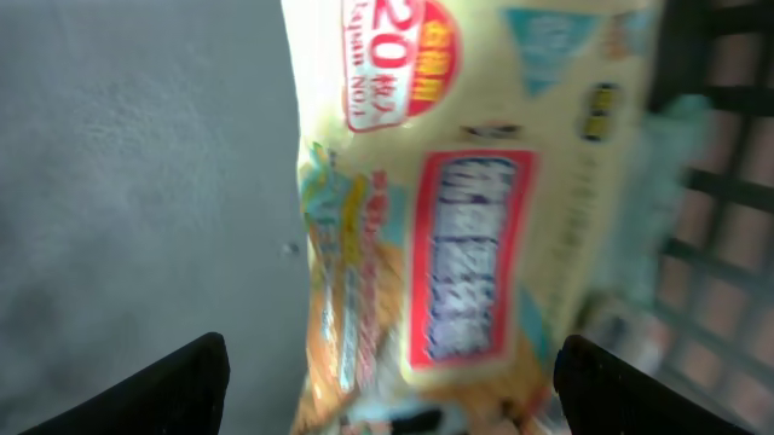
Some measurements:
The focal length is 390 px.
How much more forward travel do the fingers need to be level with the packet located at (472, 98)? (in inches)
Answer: roughly 1.9in
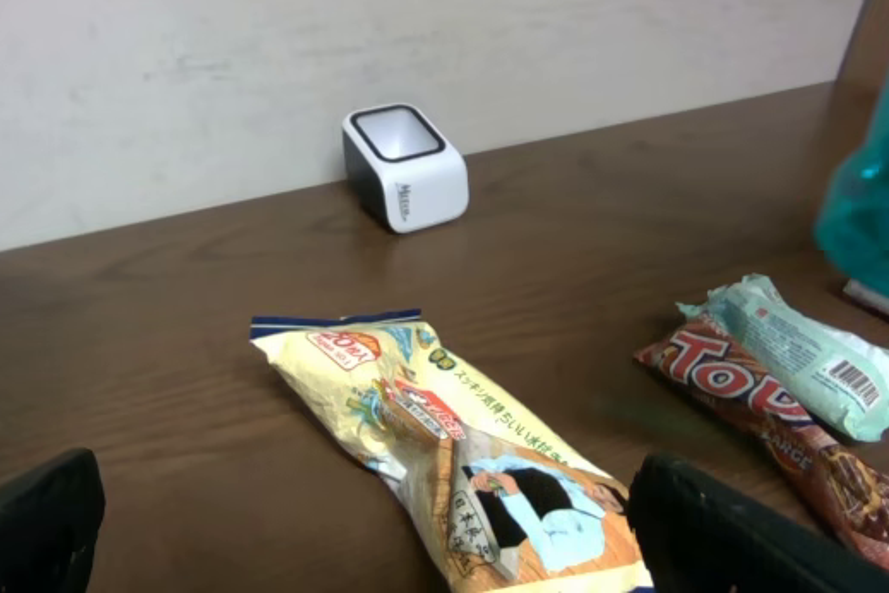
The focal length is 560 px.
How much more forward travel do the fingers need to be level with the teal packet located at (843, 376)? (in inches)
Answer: roughly 6.9in
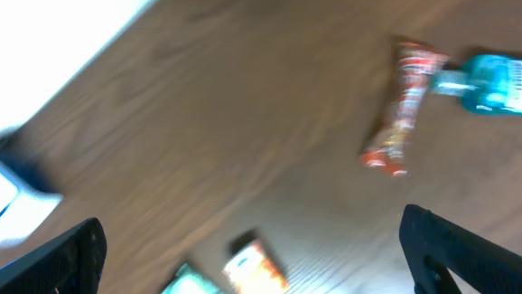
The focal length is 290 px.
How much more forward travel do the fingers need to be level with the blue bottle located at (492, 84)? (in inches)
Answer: roughly 10.7in
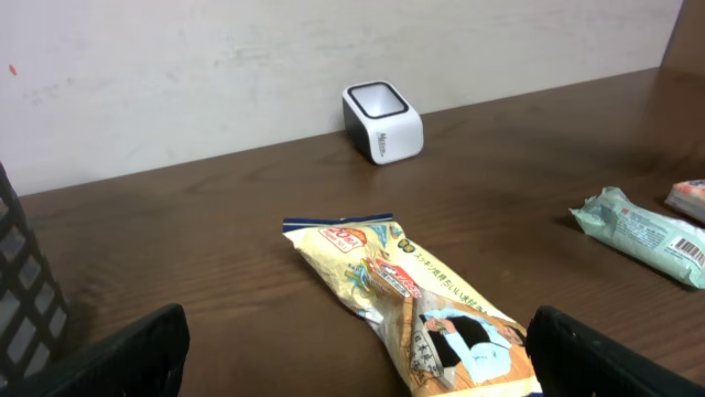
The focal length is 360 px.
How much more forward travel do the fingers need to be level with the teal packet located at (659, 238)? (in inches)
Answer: roughly 7.4in
